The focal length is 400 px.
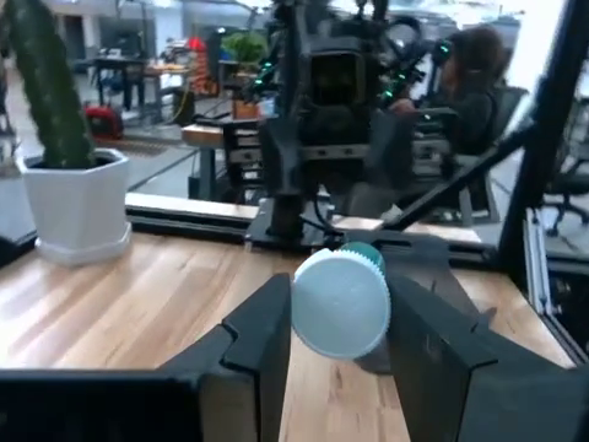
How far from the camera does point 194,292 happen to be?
529mm

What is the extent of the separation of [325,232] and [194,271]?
0.737 feet

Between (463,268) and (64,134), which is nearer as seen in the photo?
(64,134)

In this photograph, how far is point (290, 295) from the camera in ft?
0.303

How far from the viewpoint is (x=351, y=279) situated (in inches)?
3.79

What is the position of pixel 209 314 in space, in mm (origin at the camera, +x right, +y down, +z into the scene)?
(-104, 115, 487)

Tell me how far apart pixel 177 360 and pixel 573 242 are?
361.9 cm

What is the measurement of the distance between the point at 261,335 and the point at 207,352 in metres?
0.010

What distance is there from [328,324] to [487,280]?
0.602 meters

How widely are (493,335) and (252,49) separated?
2479 mm

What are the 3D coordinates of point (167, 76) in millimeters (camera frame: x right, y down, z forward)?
(-1587, -1805, 5010)

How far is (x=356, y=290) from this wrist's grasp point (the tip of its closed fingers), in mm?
14

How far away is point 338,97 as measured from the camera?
0.307m

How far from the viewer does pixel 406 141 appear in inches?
11.71

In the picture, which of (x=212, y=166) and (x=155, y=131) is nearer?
(x=212, y=166)

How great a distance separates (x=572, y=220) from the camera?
3376 millimetres

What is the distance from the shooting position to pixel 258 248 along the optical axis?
0.660m

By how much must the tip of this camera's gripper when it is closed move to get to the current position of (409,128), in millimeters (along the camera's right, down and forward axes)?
(76, -91, 195)

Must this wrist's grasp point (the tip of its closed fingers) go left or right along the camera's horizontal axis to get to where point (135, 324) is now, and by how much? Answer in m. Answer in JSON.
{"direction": "left", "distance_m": 0.196}

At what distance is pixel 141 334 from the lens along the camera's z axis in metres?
0.445

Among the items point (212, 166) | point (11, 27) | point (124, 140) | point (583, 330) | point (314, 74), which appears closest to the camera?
point (314, 74)

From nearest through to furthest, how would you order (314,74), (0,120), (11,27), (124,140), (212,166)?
(314,74) → (11,27) → (212,166) → (0,120) → (124,140)

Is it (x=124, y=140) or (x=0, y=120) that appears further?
(x=124, y=140)

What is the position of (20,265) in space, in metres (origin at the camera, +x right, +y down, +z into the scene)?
(-0.386, 0.063, 0.563)

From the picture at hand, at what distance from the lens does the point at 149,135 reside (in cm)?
510.7

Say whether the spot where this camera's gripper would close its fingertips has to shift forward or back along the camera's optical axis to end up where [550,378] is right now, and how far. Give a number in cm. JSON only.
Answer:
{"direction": "back", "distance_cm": 6.8}

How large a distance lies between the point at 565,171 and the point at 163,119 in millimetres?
4541
